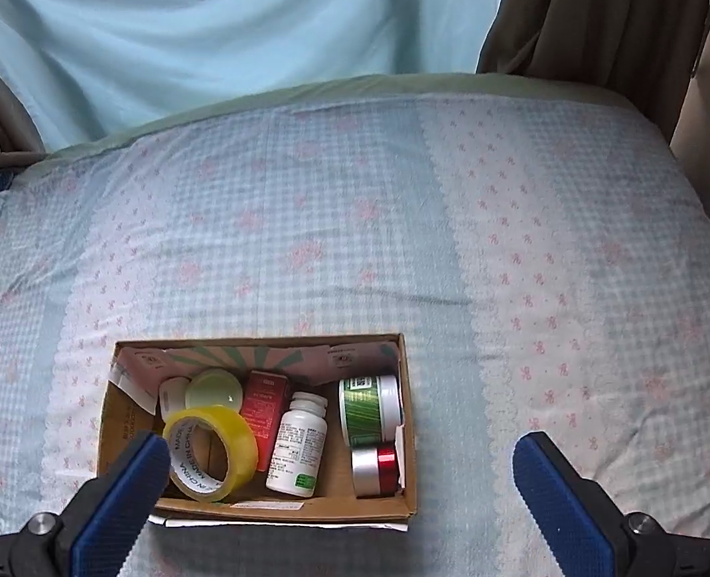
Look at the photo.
Guess how far the yellow tape roll @ (210, 451) is from the lens. -> 41.6 cm.
Guess how far the bed @ (569, 278) is from the lens. -> 47.8 cm.
Guess how far the surface at (67, 229) is from the lens. -> 62.3 cm.
Guess how far the green jar @ (369, 410) is from the lens. -> 36.2 cm.
Guess how far the white bottle @ (298, 442) is from the lens. -> 37.3 cm.
Guess how far the surface at (521, 321) is from the lens. -> 45.9 cm.
